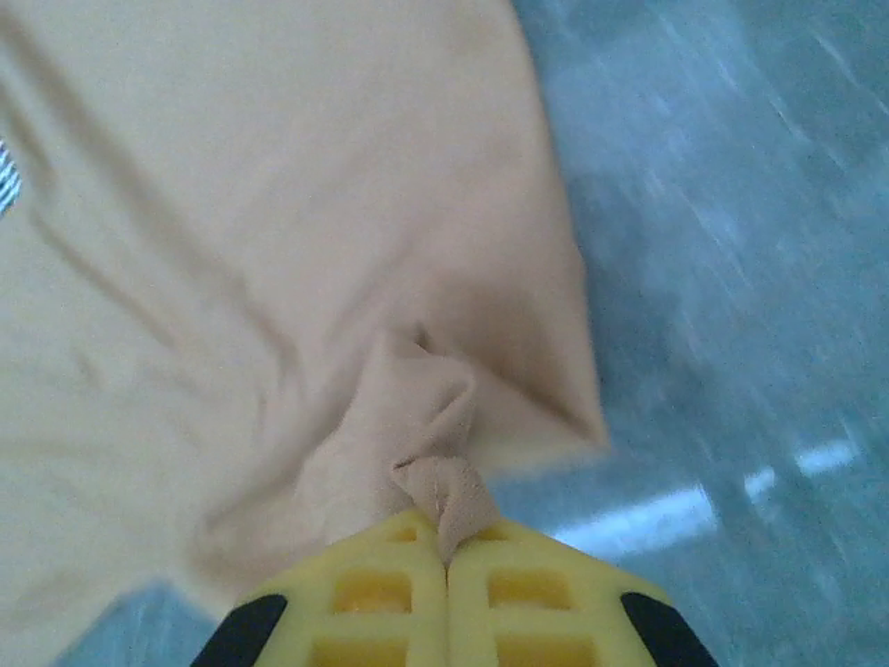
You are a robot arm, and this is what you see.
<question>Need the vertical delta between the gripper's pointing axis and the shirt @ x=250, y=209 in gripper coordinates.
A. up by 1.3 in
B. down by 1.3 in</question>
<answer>A.</answer>
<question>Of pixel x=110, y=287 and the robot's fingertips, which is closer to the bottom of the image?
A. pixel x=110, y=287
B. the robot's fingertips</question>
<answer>B.</answer>
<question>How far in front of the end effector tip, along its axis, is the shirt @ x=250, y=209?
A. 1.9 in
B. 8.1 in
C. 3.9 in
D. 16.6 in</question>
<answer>C.</answer>
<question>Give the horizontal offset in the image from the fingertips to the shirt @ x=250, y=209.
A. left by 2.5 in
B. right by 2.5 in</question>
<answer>A.</answer>
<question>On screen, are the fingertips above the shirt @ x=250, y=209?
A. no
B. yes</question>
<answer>A.</answer>
